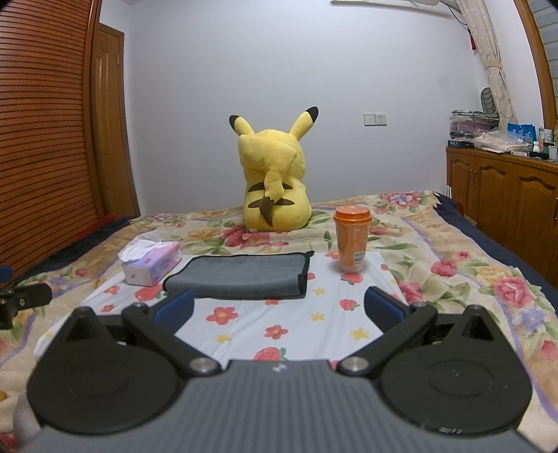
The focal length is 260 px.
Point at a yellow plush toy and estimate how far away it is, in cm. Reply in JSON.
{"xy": [272, 158], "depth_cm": 78.6}
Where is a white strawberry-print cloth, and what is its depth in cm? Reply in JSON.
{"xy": [328, 324], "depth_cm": 38.1}
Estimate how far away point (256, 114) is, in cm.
170.6
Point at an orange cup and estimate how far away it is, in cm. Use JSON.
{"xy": [351, 219], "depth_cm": 49.6}
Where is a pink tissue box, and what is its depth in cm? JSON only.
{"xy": [146, 271], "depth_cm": 52.0}
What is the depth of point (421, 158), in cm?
167.0
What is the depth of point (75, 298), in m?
0.481
